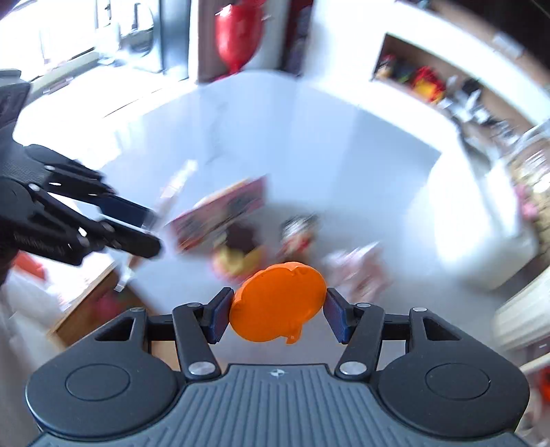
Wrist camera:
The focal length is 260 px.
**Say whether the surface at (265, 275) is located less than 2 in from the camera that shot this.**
Nope.

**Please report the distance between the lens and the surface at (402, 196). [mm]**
417

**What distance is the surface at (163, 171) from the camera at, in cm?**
32.9

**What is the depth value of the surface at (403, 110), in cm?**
125.6

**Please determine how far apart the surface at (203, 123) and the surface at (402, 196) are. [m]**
0.374

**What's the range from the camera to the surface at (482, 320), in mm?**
310

